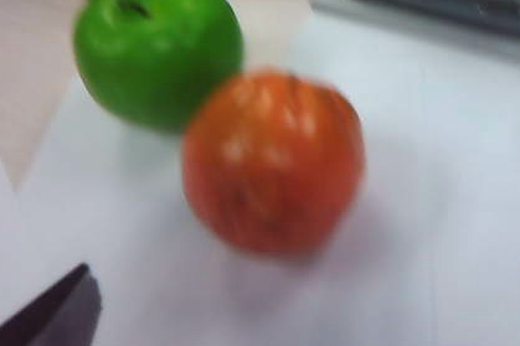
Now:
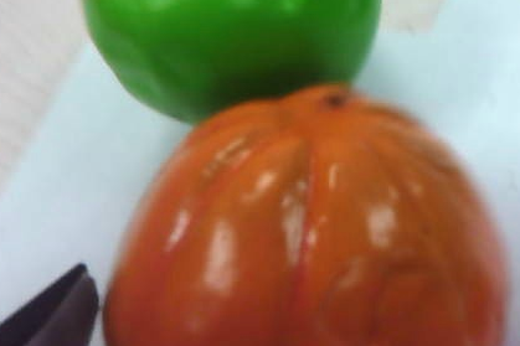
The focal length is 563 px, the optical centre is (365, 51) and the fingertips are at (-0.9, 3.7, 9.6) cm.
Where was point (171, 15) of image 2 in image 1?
[128, 54]
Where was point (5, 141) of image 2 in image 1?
[16, 159]
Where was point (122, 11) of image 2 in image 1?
[101, 56]
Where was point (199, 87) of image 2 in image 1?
[146, 95]
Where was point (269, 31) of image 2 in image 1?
[180, 58]
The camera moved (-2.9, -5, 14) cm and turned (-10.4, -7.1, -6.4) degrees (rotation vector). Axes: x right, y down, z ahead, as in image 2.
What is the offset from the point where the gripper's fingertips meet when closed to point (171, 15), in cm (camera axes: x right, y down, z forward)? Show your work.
In image 1: (128, 54)
Lens distortion: small
Without the rotation = (128, 54) rotated by (10.4, 7.1, 6.4) degrees = (210, -69)
Shift in y = -69 - 15 = -84 px
Pixels from centre = -69 - 51 = -120 px
Depth = (focal length · move down - pixels from centre · move ahead) / shift = (563 · (-5) - (-120) · 14) / (-84) = (-2815 - (-1680)) / (-84) = -1135 / (-84) = 13.5 cm
Right of the camera = (x - centre x) · depth / focal length = (171 - 365) · 13.5 / 563 = -4.7 cm
Down from the camera = (y - centre y) · depth / focal length = (15 - 51) · 13.5 / 563 = -0.9 cm
Offset = (right, down, depth) - fingertips = (-4.7, -0.9, 13.5) - (-0.9, 3.7, 9.6) = (-3.8, -4.6, 3.9) cm
Between the fingers? no
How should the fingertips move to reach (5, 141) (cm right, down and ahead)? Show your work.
In image 1: (16, 159)
Lens distortion: small
Without the rotation = (16, 159) rotated by (10.4, 7.1, 6.4) degrees = (106, 19)
Shift in y = 19 - 141 = -122 px
Pixels from centre = 19 - 51 = -32 px
Depth = (focal length · move down - pixels from centre · move ahead) / shift = (563 · (-5) - (-32) · 14) / (-122) = (-2815 - (-448)) / (-122) = -2367 / (-122) = 19.4 cm
Right of the camera = (x - centre x) · depth / focal length = (5 - 365) · 19.4 / 563 = -12.4 cm
Down from the camera = (y - centre y) · depth / focal length = (141 - 51) · 19.4 / 563 = 3.1 cm
Offset = (right, down, depth) - fingertips = (-12.4, 3.1, 19.4) - (-0.9, 3.7, 9.6) = (-11.5, -0.6, 9.8) cm
Between the fingers? no
